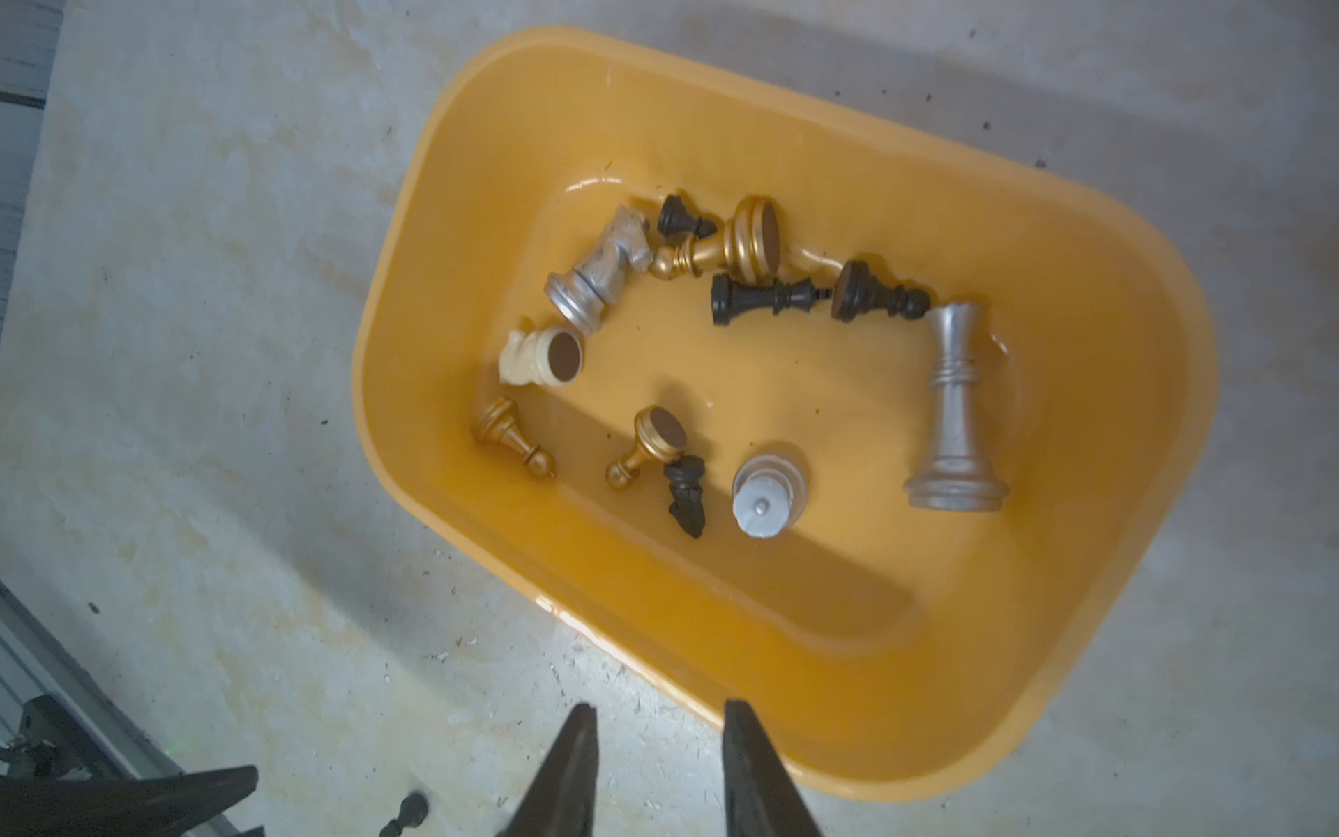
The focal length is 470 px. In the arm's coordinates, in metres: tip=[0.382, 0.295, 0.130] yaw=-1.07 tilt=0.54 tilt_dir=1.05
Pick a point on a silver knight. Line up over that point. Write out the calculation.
Silver knight: pixel (600, 273)
Where the gripper would land: (744, 562)
Offset right in the image ~ -0.057 m
Offset up in the image ~ 0.113 m
Image right, in the arm's axes = (cos(yaw), sin(yaw)) = (cos(-1.07), sin(-1.07)) = (0.480, -0.877)
Image up, in the arm's axes = (-sin(yaw), cos(yaw)) = (0.877, 0.480)
Move = offset right * image right + offset up * image up = -0.057 * (0.480, -0.877) + 0.113 * (0.877, 0.480) = (0.072, 0.104) m
Goal = tip + move = (0.382, 0.295) + (0.072, 0.104) = (0.454, 0.399) m
Distance to move = sqrt(0.072**2 + 0.104**2) = 0.126 m
Already lined up (within 0.02 m)? 0.126 >= 0.02, so no
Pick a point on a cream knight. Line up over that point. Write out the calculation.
Cream knight: pixel (540, 356)
Where the gripper would land: (744, 562)
Offset right in the image ~ -0.085 m
Offset up in the image ~ 0.083 m
Image right, in the arm's axes = (cos(yaw), sin(yaw)) = (cos(-1.07), sin(-1.07)) = (0.480, -0.877)
Image up, in the arm's axes = (-sin(yaw), cos(yaw)) = (0.877, 0.480)
Move = offset right * image right + offset up * image up = -0.085 * (0.480, -0.877) + 0.083 * (0.877, 0.480) = (0.032, 0.114) m
Goal = tip + move = (0.382, 0.295) + (0.032, 0.114) = (0.414, 0.409) m
Distance to move = sqrt(0.032**2 + 0.114**2) = 0.118 m
Already lined up (within 0.02 m)? 0.118 >= 0.02, so no
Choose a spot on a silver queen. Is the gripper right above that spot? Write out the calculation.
Silver queen: pixel (952, 407)
Where the gripper would land: (744, 562)
Offset right in the image ~ 0.073 m
Offset up in the image ~ 0.060 m
Image right, in the arm's axes = (cos(yaw), sin(yaw)) = (cos(-1.07), sin(-1.07)) = (0.480, -0.877)
Image up, in the arm's axes = (-sin(yaw), cos(yaw)) = (0.877, 0.480)
Move = offset right * image right + offset up * image up = 0.073 * (0.480, -0.877) + 0.060 * (0.877, 0.480) = (0.088, -0.035) m
Goal = tip + move = (0.382, 0.295) + (0.088, -0.035) = (0.470, 0.260) m
Distance to move = sqrt(0.088**2 + (-0.035)**2) = 0.095 m
Lined up (within 0.02 m)? 0.095 >= 0.02, so no
